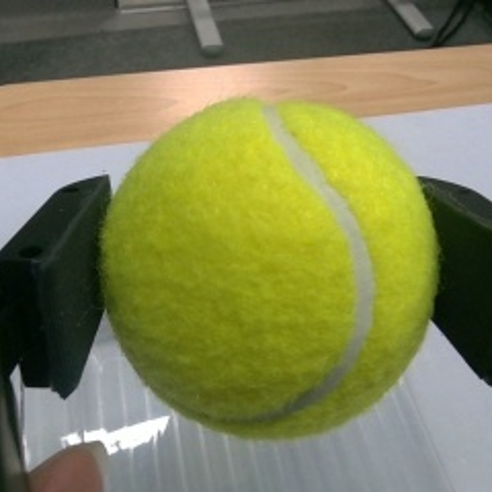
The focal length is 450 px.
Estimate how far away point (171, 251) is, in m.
0.079
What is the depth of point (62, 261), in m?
0.079
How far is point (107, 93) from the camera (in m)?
0.355
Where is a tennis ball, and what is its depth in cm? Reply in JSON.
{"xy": [267, 267], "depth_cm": 7.3}
